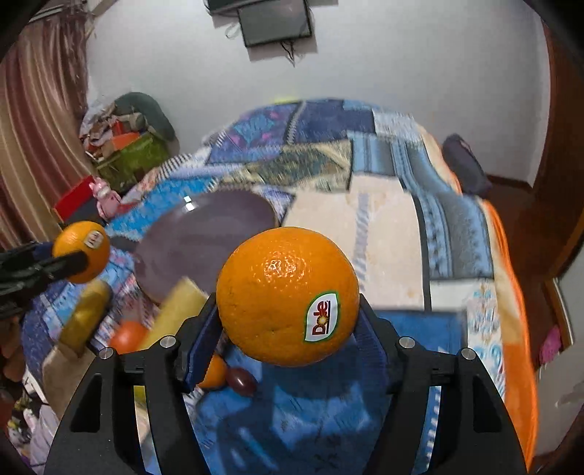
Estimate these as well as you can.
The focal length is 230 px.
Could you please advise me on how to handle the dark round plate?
Grip it gently by the rim and keep it level.
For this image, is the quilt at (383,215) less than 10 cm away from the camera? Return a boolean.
false
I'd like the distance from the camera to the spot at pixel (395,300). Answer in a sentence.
The camera sees the spot at pixel (395,300) at a depth of 17.8 cm.
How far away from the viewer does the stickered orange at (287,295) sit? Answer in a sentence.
By my estimate, the stickered orange at (287,295) is 8.5 cm from the camera.
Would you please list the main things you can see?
Fruit, a round plate, a patchwork cover, curtains, and black gripper fingers.
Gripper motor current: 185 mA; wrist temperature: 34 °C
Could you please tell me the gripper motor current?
185 mA
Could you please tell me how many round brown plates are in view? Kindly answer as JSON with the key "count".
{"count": 1}
